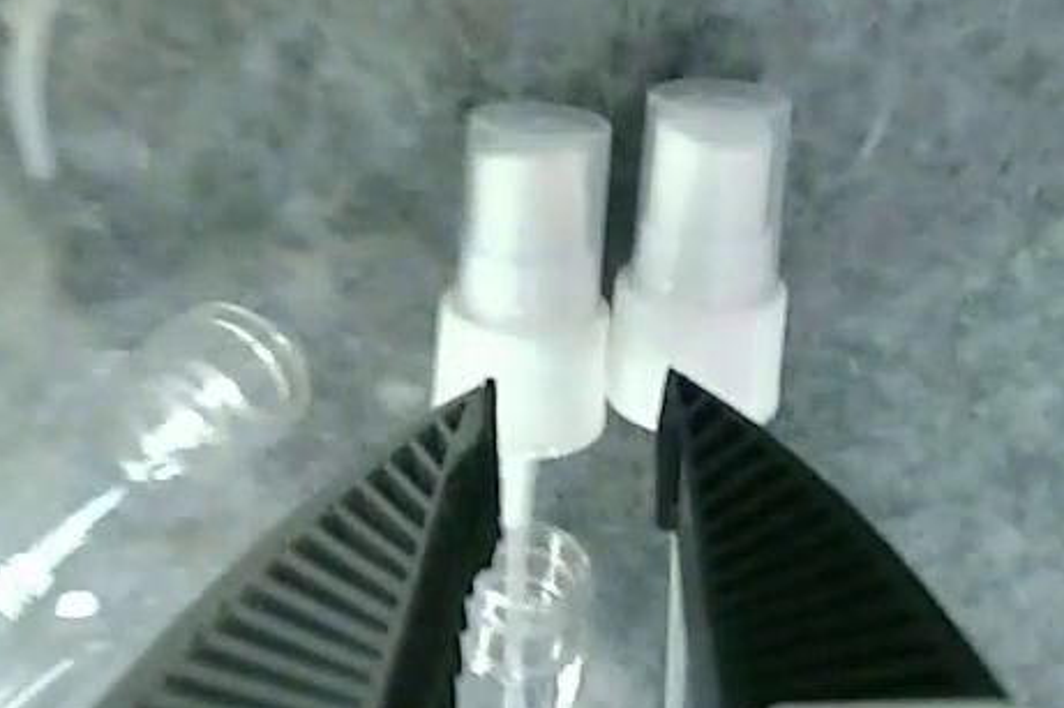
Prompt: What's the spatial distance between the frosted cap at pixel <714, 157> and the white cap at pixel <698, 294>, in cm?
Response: About 1.8 cm.

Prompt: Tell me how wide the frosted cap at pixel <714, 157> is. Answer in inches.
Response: About 0.7 in.

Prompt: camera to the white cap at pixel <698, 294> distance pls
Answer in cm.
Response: About 13.0 cm.

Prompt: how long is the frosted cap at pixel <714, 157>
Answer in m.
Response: About 0.027 m.

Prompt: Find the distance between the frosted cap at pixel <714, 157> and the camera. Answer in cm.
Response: About 12.2 cm.

